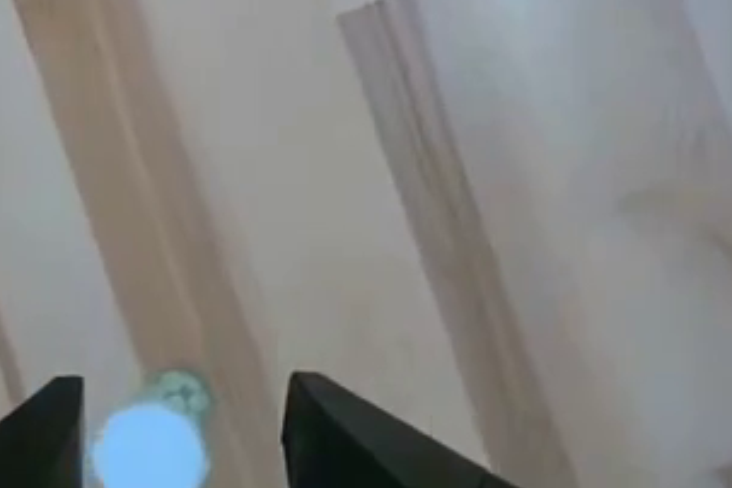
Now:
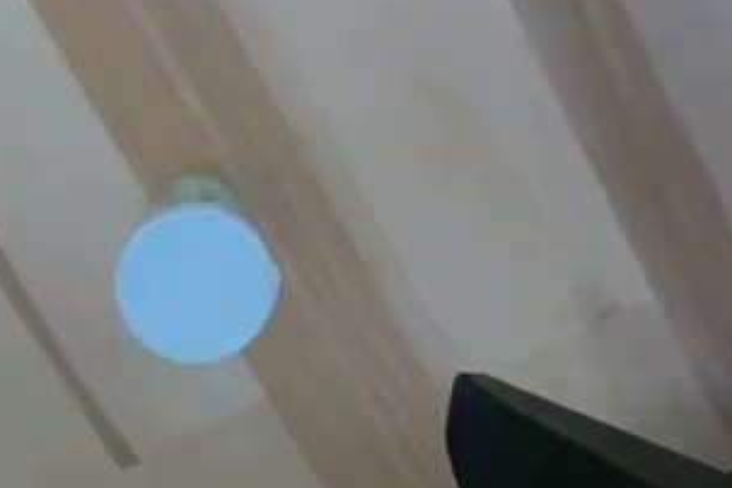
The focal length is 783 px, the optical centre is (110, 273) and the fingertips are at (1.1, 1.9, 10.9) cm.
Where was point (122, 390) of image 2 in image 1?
out of view
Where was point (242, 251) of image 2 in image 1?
[181, 438]
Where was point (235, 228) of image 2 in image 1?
[180, 422]
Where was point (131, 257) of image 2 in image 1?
[106, 432]
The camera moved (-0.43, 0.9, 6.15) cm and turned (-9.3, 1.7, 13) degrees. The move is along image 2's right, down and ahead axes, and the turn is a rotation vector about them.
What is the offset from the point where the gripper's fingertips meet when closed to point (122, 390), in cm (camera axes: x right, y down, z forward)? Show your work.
In image 1: out of view, so can't triangulate
Estimated depth ≈ 20.3 cm
Right of the camera = (x - centre x) × depth / focal length = (122 - 110) × 20.3 / 783 = 0.3 cm
Down from the camera = (y - centre y) × depth / focal length = (390 - 273) × 20.3 / 783 = 3.0 cm
From the fingertips = (right, down, depth) - fingertips = (0.3, 3.0, 20.3) - (1.1, 1.9, 10.9) = (-0.8, 1.1, 9.4) cm
Would closing now pinch that exact spot? no
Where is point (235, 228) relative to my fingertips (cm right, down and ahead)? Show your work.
In image 1: (180, 422)
Lens distortion: small
With the camera's turn undone = (180, 422) rotated by (9.3, -1.7, -13) degrees = (173, 277)
Shift in x = 173 - 235 = -62 px
Pixels from centre = 173 - 110 = 63 px
Depth = (focal length × move right - pixels from centre × move ahead) / shift = (783 × (-0.43) - 63 × 6.15) / (-62) = (-336.69 - 387.45) / (-62) = -724.14 / (-62) = 11.7 cm
Right of the camera = (x - centre x) × depth / focal length = (235 - 110) × 11.7 / 783 = 1.9 cm
Down from the camera = (y - centre y) × depth / focal length = (228 - 273) × 11.7 / 783 = -0.7 cm
From the fingertips = (right, down, depth) - fingertips = (1.9, -0.7, 11.7) - (1.1, 1.9, 10.9) = (0.8, -2.6, 0.8) cm
Would closing now pinch that exact spot? no
